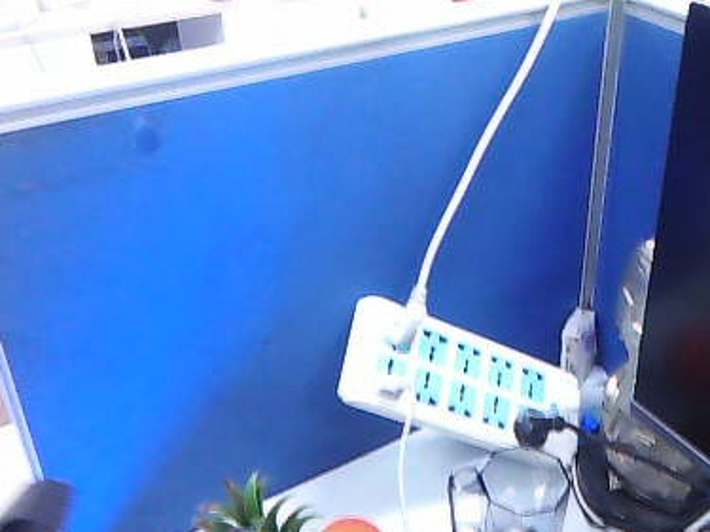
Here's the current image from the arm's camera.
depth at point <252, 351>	78.4 cm
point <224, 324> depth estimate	75.5 cm
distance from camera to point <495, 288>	89.9 cm
